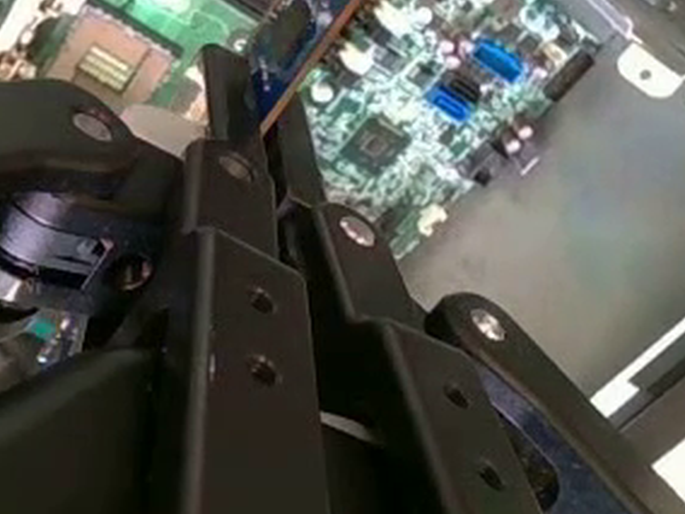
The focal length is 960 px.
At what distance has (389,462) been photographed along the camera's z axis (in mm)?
91

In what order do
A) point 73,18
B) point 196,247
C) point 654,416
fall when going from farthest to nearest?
point 73,18
point 654,416
point 196,247

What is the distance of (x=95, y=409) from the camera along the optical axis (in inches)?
3.13

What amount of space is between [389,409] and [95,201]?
0.041 m

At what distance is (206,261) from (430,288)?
1.061ft

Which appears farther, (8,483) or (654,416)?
(654,416)

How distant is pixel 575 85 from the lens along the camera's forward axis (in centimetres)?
39.1

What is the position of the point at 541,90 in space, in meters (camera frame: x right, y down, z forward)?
(0.079, -0.067, 0.391)

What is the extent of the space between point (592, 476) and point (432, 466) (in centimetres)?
3.0

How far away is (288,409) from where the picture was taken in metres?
0.083

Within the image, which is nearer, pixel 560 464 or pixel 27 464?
pixel 27 464

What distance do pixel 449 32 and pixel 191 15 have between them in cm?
10.0

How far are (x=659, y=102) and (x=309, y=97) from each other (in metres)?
0.128

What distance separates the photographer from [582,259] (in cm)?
34.9

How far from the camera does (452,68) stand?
380mm

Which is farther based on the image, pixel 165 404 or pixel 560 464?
pixel 560 464

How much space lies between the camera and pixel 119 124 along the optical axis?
11.7cm

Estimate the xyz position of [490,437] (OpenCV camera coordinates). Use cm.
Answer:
(1.3, 1.6, 9.3)

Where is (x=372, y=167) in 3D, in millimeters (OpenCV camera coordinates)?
(12, -38, 403)

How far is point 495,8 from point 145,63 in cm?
13.6

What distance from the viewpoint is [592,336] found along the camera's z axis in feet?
1.080

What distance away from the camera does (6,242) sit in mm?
106

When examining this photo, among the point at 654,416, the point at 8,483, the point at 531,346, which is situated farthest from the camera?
the point at 654,416
